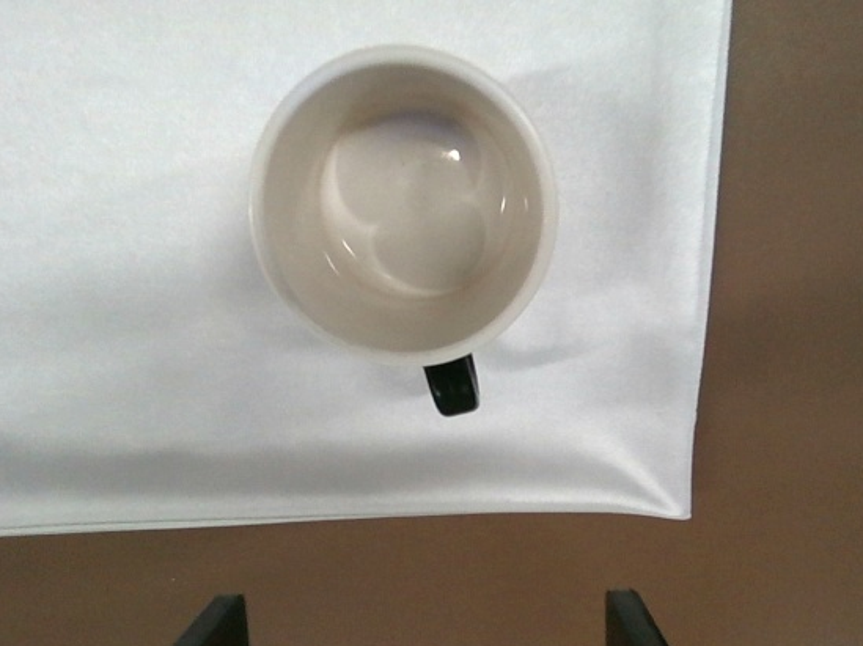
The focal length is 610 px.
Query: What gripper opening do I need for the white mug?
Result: approx. 0.098 meters
